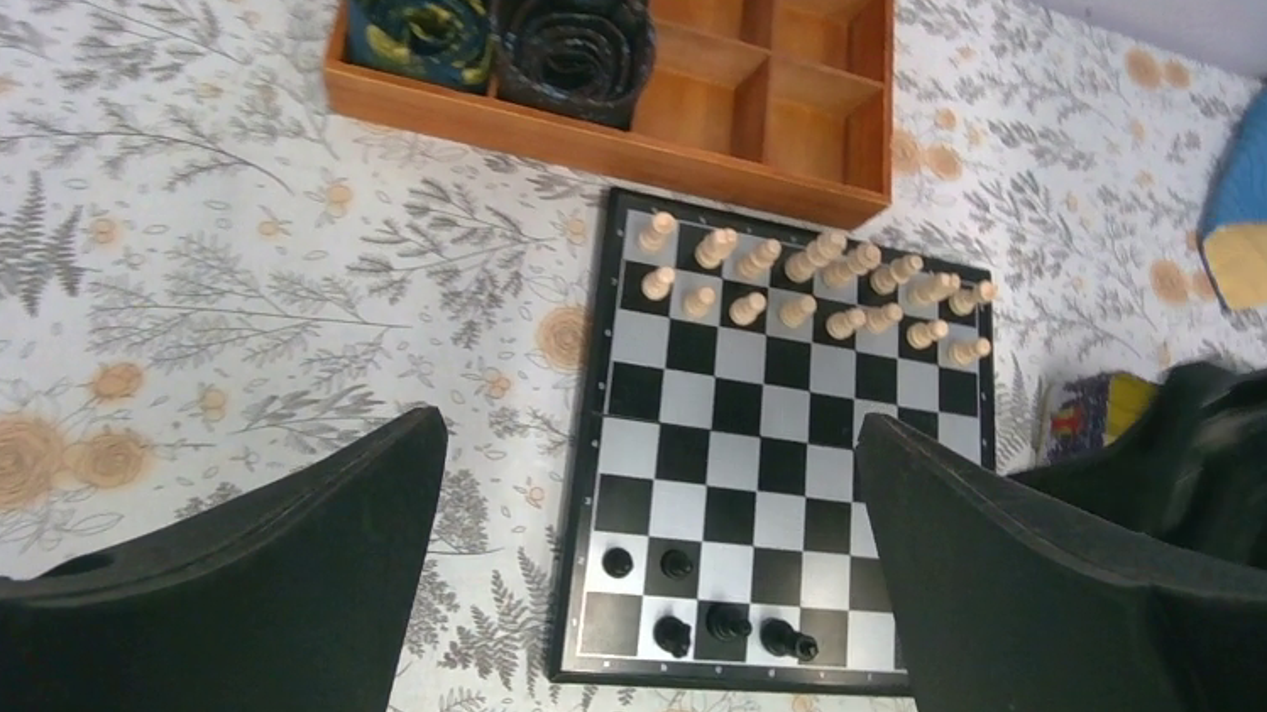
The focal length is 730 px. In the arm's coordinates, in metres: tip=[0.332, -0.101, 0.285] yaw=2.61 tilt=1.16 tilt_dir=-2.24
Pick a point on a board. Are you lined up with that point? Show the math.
Board: pixel (728, 406)
Spot straight below the gripper: (516, 492)
Gap right in the picture ~ 0.120 m
Gap up in the picture ~ 0.052 m
Picture right, in the arm's axes = (cos(yaw), sin(yaw)) = (cos(2.61), sin(2.61)) = (-0.862, 0.507)
Picture up, in the arm's axes = (-sin(yaw), cos(yaw)) = (-0.507, -0.862)
Move = gap right * picture right + gap up * picture up = 0.120 * (-0.862, 0.507) + 0.052 * (-0.507, -0.862) = (-0.130, 0.016) m
Target = tip + move = (0.332, -0.101) + (-0.130, 0.016) = (0.202, -0.085) m
Distance to move = sqrt((-0.130)**2 + 0.016**2) = 0.131 m
Lined up (within 0.02 m)? 0.131 >= 0.02, so no
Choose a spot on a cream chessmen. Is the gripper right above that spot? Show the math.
Cream chessmen: pixel (973, 296)
Spot straight below the gripper: (516, 492)
Gap right in the picture ~ 0.287 m
Gap up in the picture ~ 0.129 m
Picture right, in the arm's axes = (cos(yaw), sin(yaw)) = (cos(2.61), sin(2.61)) = (-0.862, 0.507)
Picture up, in the arm's axes = (-sin(yaw), cos(yaw)) = (-0.507, -0.862)
Move = gap right * picture right + gap up * picture up = 0.287 * (-0.862, 0.507) + 0.129 * (-0.507, -0.862) = (-0.313, 0.034) m
Target = tip + move = (0.332, -0.101) + (-0.313, 0.034) = (0.019, -0.067) m
Distance to move = sqrt((-0.313)**2 + 0.034**2) = 0.315 m
Lined up (within 0.02 m)? 0.315 >= 0.02, so no
